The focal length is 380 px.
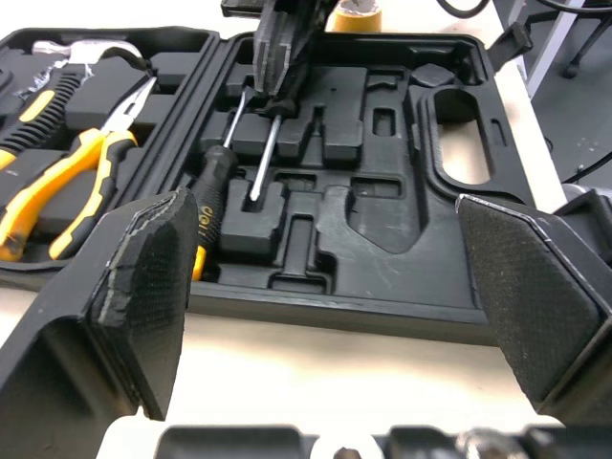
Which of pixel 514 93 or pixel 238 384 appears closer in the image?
pixel 238 384

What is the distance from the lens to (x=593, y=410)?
2.37 inches

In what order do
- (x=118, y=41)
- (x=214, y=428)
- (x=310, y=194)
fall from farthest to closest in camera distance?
1. (x=118, y=41)
2. (x=310, y=194)
3. (x=214, y=428)

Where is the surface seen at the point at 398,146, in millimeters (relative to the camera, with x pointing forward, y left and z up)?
(237, -58, 52)

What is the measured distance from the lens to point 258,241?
18.3 cm

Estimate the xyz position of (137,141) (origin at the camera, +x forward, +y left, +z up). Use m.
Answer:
(0.239, 0.109, 0.057)

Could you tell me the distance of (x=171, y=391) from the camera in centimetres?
7.5

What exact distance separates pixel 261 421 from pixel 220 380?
0.026 metres

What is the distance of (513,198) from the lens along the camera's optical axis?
183 millimetres

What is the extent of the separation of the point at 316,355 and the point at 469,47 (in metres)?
0.232

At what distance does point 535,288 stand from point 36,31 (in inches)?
16.12

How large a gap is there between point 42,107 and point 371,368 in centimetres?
26.2

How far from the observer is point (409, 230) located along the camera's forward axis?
19.7cm

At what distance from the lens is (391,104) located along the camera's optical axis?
10.22 inches

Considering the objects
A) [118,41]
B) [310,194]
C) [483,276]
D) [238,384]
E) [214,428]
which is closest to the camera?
[214,428]

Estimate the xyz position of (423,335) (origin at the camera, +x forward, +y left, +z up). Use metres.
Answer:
(0.158, -0.049, -0.045)

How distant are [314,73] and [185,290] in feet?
0.727

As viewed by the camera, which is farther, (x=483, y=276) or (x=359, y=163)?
(x=359, y=163)

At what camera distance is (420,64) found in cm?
27.2

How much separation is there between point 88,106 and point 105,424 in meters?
0.245

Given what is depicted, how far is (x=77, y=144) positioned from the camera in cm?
21.9

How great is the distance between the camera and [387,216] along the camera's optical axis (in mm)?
203
